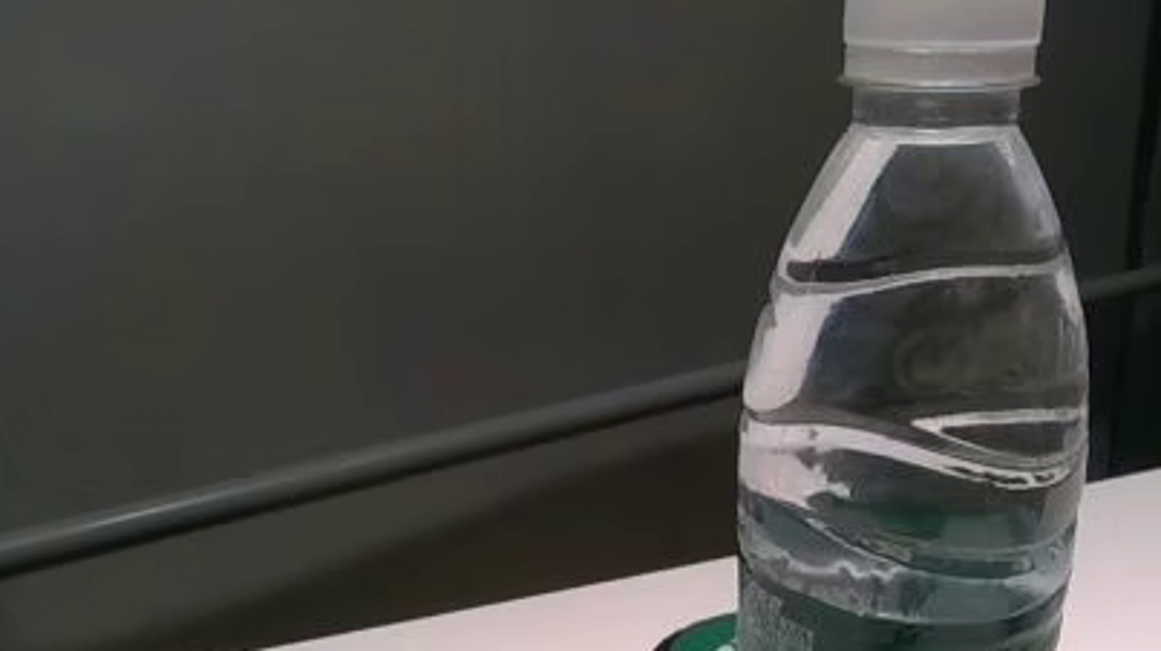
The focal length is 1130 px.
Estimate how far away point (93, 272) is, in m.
0.760
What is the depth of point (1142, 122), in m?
1.163
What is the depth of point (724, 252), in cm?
98.5
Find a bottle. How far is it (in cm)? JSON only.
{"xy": [914, 387], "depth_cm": 19.8}
